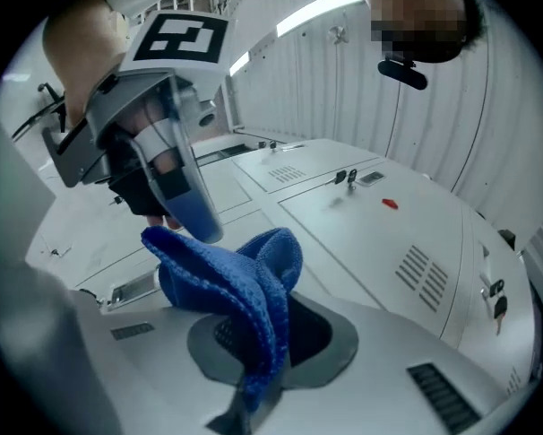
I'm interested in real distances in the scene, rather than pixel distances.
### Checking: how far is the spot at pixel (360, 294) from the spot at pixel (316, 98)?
About 2.3 meters.

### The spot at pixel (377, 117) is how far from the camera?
About 1.0 meters.

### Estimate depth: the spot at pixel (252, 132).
About 2.9 meters.

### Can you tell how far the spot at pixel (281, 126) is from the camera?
About 2.3 meters.

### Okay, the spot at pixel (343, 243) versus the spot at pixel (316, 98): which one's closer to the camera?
The spot at pixel (343, 243).

